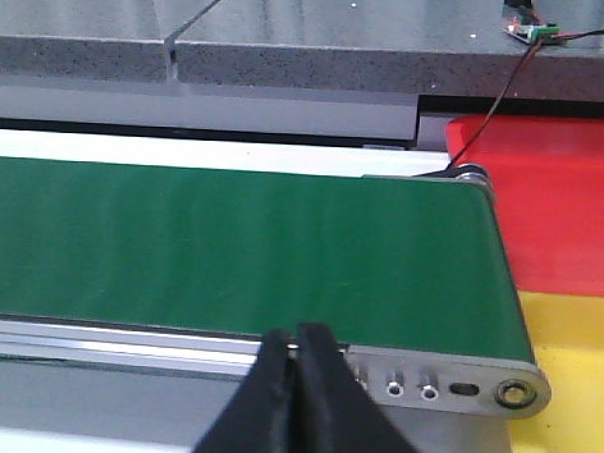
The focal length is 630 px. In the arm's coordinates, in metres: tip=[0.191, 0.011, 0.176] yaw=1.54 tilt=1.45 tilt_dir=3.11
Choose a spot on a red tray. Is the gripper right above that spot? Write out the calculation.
Red tray: pixel (589, 206)
Where the gripper would land: below the image
Offset right in the image: about 0.218 m
Offset up in the image: about 0.340 m
Image right, in the arm's axes = (cos(yaw), sin(yaw)) = (cos(1.54), sin(1.54)) = (0.031, 1.000)
Image up, in the arm's axes = (-sin(yaw), cos(yaw)) = (-1.000, 0.031)
Move = offset right * image right + offset up * image up = 0.218 * (0.031, 1.000) + 0.340 * (-1.000, 0.031) = (-0.333, 0.229) m
Goal = tip + move = (0.191, 0.011) + (-0.333, 0.229) = (-0.142, 0.240) m
Length of the move = sqrt((-0.333)^2 + 0.229^2) = 0.404 m
Lined up (within 0.02 m)? 0.404 >= 0.02, so no
